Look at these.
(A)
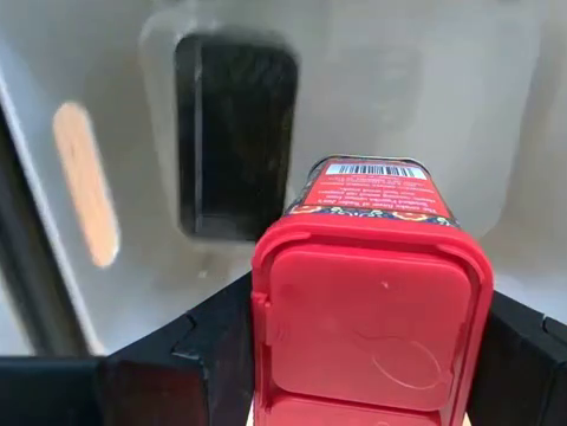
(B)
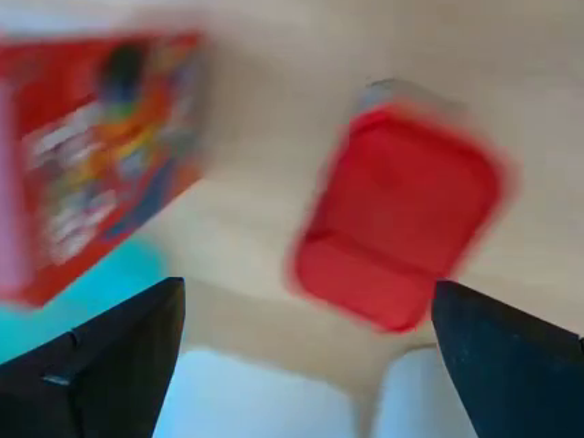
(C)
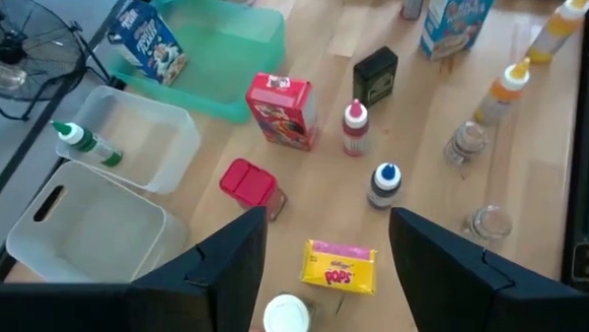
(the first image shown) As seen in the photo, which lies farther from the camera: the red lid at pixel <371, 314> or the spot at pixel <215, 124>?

spot at pixel <215, 124>

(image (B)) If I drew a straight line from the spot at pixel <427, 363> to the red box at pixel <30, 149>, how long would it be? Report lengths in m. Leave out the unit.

0.204

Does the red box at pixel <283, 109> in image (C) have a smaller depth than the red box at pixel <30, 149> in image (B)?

no

